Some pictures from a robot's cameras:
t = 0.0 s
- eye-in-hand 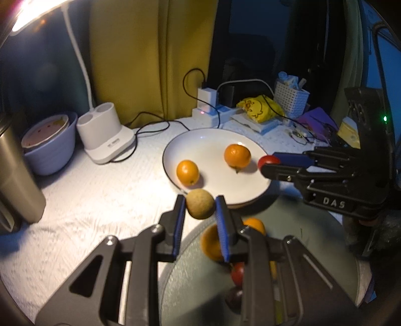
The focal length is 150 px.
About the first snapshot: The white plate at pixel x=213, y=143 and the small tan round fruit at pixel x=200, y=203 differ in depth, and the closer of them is the small tan round fruit.
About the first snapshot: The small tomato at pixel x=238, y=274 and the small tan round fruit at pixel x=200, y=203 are 8.5 centimetres apart.
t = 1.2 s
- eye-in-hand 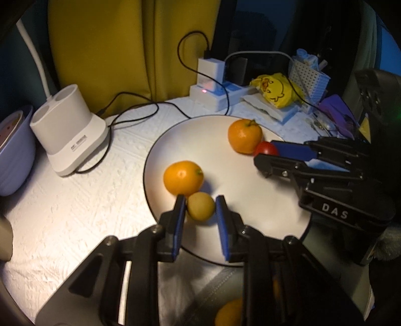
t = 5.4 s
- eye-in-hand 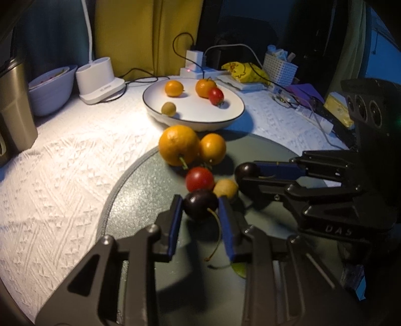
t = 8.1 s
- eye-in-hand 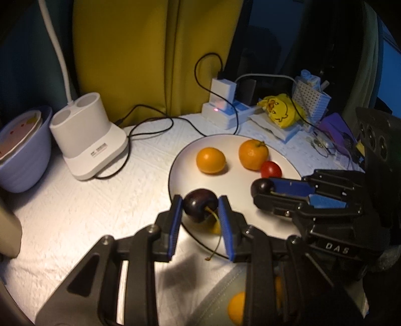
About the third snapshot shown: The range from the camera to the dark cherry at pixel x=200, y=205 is 11.4 centimetres.
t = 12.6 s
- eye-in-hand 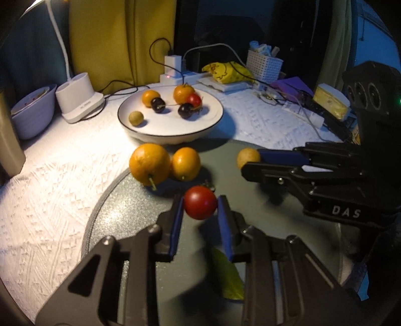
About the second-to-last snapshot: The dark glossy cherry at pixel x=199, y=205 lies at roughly 11.2 centimetres from the camera.
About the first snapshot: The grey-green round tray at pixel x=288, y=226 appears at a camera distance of 17.7 centimetres.
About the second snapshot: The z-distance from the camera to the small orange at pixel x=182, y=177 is 12.3 centimetres.
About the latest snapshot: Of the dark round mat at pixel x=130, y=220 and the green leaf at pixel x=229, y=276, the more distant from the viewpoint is the dark round mat.
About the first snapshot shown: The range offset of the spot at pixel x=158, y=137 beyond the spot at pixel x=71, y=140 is 11.2 centimetres.
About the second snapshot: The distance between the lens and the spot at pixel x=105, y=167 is 16.0 centimetres.
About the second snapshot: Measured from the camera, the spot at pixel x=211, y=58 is 23.4 centimetres away.
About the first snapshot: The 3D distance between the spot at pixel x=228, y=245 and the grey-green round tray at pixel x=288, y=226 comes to 16.4 centimetres.
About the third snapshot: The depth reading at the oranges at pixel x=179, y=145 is 14.3 centimetres.
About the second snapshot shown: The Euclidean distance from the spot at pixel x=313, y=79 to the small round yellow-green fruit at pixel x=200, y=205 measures 41.6 centimetres.
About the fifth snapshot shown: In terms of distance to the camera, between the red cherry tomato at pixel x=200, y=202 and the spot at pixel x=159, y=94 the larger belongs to the spot at pixel x=159, y=94.
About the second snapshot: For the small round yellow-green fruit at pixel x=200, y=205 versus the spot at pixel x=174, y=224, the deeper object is the small round yellow-green fruit at pixel x=200, y=205.
